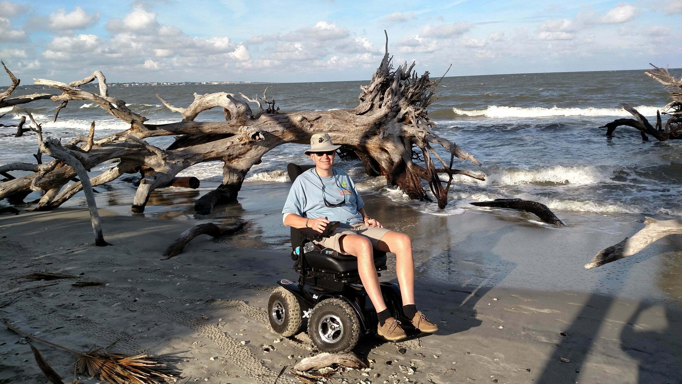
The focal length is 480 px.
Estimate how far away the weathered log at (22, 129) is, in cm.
787.5
